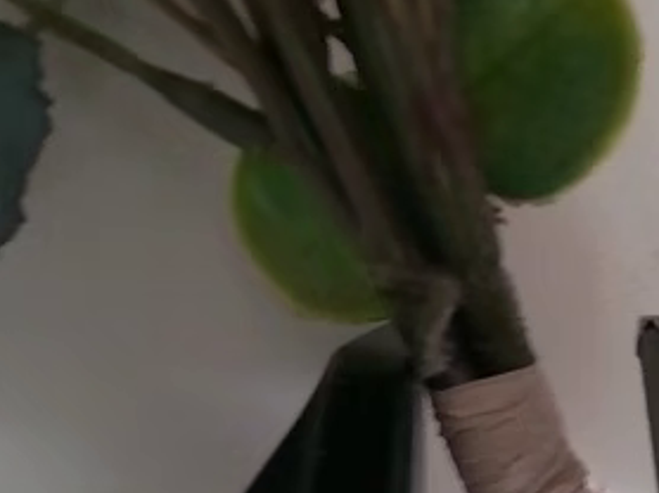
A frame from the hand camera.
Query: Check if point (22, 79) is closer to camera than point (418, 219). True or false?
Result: False
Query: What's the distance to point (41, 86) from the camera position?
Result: About 11.3 cm
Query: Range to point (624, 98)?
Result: About 9.6 cm
